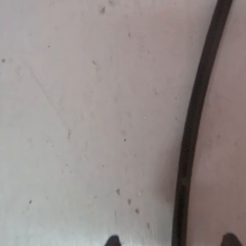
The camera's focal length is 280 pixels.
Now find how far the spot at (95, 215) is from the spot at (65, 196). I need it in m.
0.016 m
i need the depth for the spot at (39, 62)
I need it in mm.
136 mm
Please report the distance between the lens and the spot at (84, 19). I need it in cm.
12.8 cm
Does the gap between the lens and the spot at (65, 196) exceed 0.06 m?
yes
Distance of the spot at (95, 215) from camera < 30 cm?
yes
